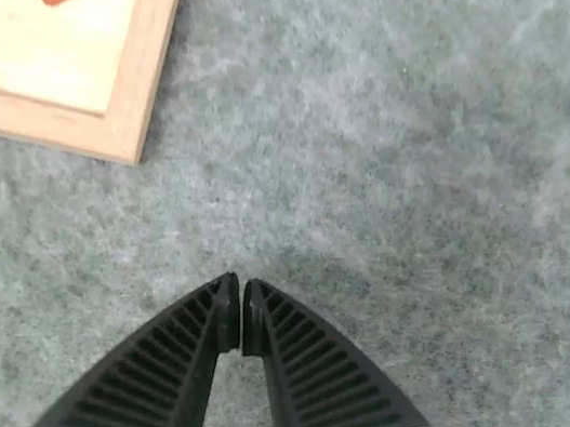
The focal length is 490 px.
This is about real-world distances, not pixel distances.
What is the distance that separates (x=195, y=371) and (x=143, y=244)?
5.5cm

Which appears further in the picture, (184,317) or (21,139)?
(21,139)

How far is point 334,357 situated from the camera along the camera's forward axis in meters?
0.099

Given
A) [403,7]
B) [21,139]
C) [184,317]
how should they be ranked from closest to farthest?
[184,317]
[21,139]
[403,7]

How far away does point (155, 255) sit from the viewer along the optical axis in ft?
0.463

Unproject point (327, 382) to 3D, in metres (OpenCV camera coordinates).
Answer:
(0.008, 0.032, 0.093)

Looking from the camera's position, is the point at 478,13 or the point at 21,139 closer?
the point at 21,139

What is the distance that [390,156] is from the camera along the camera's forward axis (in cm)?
15.5

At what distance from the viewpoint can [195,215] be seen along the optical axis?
144mm

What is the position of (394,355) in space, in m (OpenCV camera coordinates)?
(0.033, 0.043, 0.150)

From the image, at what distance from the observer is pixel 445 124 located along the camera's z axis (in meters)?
0.158

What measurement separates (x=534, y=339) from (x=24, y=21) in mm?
181

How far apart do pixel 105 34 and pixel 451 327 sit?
0.135 m

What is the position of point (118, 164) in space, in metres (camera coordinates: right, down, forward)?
(-0.049, -0.014, 0.142)

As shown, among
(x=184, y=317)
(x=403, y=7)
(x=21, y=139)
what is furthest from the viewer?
(x=403, y=7)

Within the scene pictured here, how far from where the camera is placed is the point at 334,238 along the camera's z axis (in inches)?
5.91

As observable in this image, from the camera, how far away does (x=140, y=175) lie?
142 mm

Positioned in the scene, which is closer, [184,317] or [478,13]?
[184,317]

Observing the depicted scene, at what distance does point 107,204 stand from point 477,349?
0.119m

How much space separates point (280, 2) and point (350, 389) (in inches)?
4.59

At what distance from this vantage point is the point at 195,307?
0.115 metres

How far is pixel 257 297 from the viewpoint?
0.393ft
